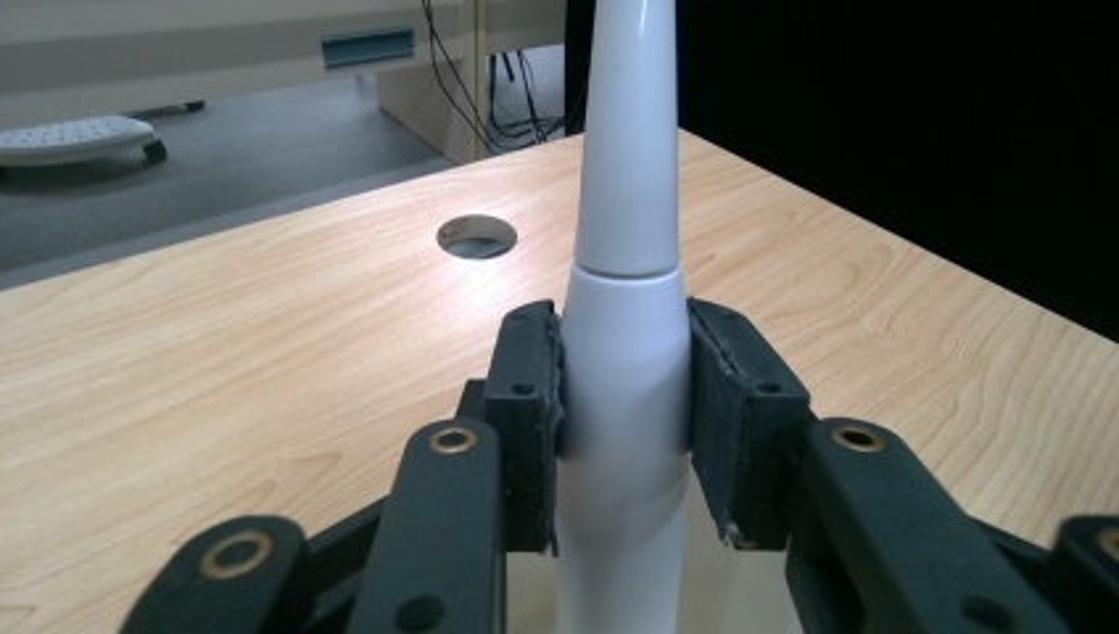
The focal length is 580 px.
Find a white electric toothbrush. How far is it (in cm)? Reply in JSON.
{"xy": [624, 323], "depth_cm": 8.9}
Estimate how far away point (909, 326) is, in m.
0.325
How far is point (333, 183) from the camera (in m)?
1.492
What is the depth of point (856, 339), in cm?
31.3
